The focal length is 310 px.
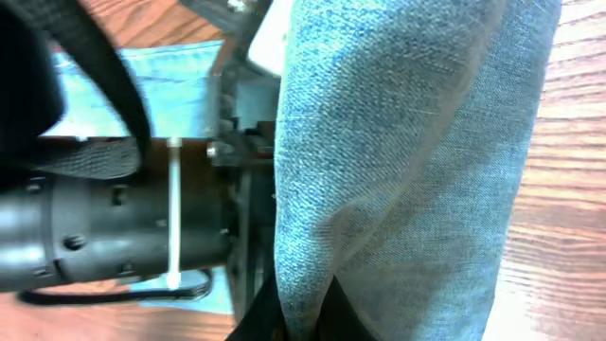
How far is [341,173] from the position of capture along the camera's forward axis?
7.3 cm

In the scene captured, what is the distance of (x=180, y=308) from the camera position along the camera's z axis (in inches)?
12.99

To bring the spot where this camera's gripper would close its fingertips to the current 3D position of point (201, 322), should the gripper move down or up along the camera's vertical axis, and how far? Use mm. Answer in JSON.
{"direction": "down", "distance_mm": 125}

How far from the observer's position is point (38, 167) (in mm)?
99

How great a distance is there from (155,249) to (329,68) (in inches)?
3.47

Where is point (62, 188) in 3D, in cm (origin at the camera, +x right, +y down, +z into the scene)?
(-7.8, 0.6, 10.0)

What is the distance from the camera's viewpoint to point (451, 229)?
0.141 metres

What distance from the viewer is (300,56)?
0.067 metres

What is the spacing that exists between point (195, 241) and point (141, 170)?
0.103 feet

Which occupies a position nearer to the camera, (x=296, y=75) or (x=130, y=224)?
(x=296, y=75)

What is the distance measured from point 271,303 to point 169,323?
34.3 centimetres

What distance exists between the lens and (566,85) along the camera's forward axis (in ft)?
0.500

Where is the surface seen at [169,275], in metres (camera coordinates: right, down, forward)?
(-0.049, 0.040, 0.116)

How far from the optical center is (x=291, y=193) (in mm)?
71

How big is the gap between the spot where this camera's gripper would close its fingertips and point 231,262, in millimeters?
37

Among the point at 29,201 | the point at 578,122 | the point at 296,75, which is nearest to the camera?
the point at 296,75

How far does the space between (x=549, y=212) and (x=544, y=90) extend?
0.215 ft

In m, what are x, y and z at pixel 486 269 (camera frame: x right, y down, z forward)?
(0.096, 0.052, 0.157)

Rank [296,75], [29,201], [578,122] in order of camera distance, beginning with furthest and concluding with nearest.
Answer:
[578,122] → [29,201] → [296,75]

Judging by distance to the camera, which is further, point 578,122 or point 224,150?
point 578,122

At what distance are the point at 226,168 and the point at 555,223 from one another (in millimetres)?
176

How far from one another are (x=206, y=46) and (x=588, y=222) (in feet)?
0.892

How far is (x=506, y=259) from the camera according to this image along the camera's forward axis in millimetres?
180

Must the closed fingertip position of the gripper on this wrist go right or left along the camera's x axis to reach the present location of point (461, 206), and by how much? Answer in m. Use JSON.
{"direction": "right", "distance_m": 0.075}

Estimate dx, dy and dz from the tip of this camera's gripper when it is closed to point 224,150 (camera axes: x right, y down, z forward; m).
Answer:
(-0.029, -0.042, 0.024)

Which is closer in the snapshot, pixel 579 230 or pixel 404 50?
pixel 404 50

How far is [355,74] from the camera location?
0.068 metres
